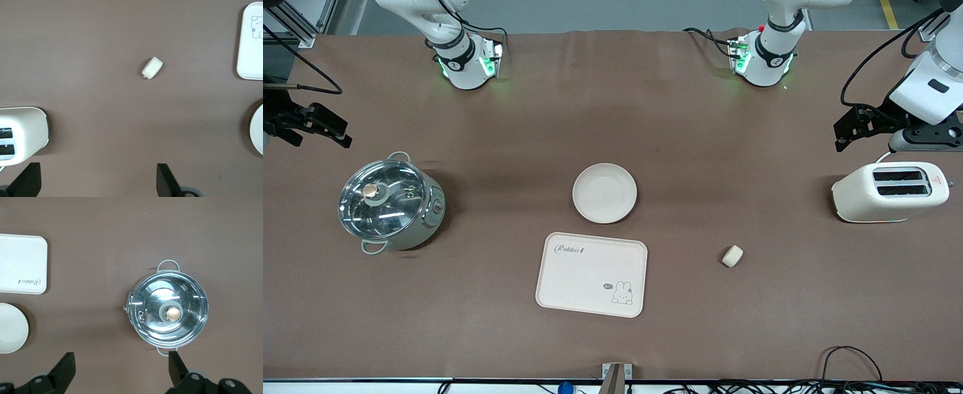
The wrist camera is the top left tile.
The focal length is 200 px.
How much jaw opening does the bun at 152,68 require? 4.0 cm.
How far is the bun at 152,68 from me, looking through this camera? 56.5 cm.
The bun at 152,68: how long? 6.5 cm.
